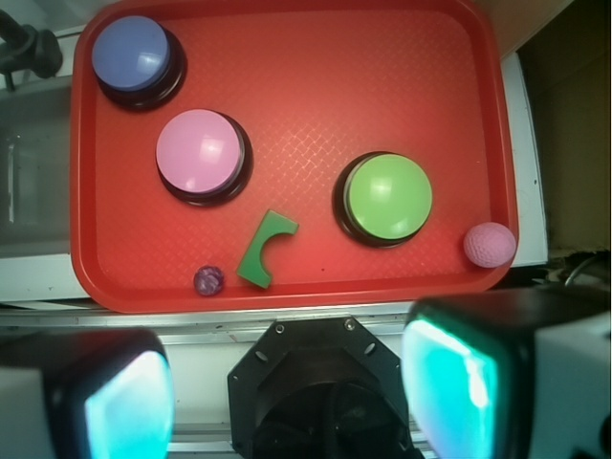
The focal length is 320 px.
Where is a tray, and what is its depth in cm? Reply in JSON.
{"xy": [328, 81], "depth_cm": 30.2}
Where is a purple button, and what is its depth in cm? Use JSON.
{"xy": [130, 57], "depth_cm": 26.2}
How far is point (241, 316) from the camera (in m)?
0.292
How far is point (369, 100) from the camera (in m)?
0.303
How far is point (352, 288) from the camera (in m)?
0.287
